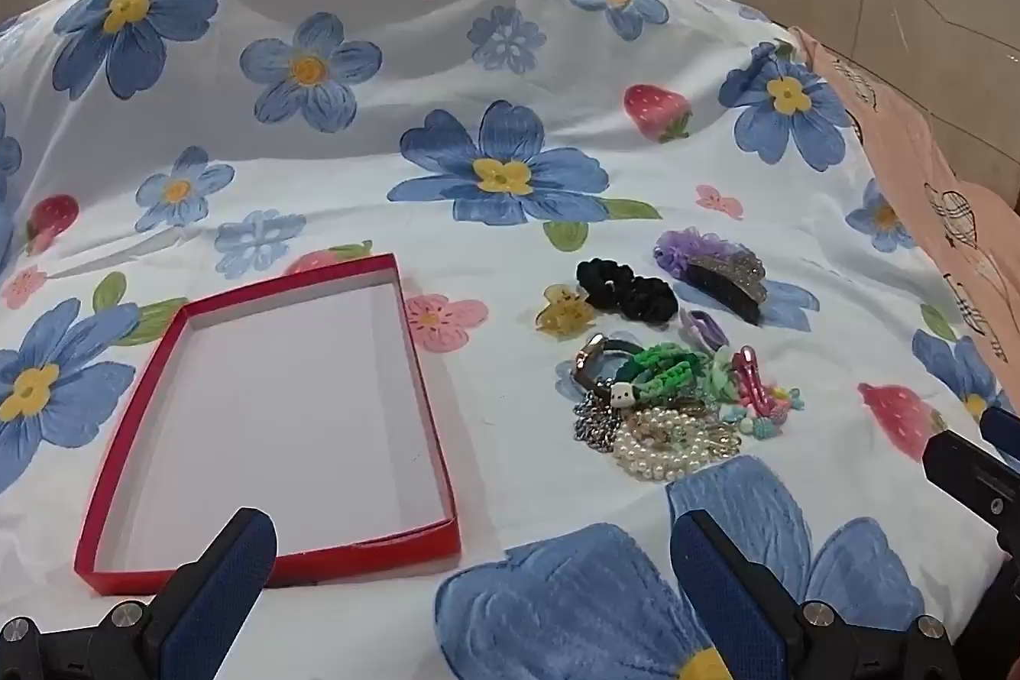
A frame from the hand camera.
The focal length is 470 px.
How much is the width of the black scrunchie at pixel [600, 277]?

4.4 cm.

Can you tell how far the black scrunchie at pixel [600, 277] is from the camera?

37.0 cm.

